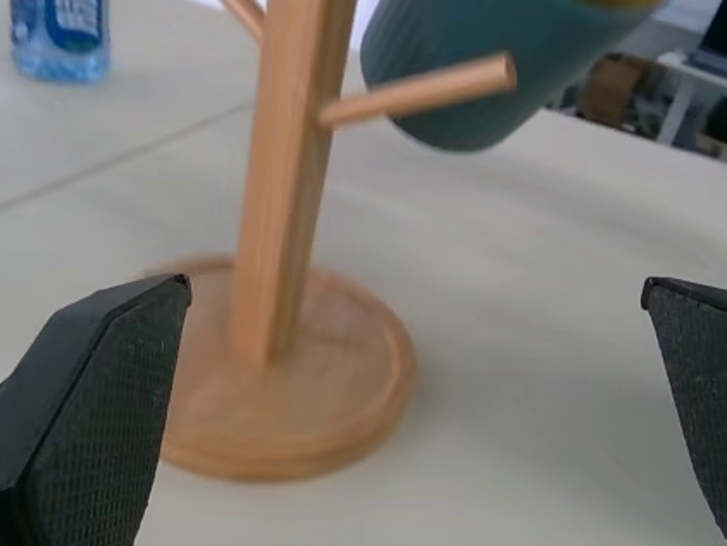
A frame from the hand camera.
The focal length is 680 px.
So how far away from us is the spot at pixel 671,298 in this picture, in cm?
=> Looks like 9.6 centimeters.
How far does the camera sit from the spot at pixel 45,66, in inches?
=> Depth: 18.9 inches.
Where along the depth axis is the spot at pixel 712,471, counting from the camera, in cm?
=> Roughly 8.3 centimeters from the viewpoint.
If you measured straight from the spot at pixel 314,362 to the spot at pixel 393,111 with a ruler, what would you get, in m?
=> My estimate is 0.110 meters.
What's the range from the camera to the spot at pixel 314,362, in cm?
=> The depth is 26.7 centimeters.
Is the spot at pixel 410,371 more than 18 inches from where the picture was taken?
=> no
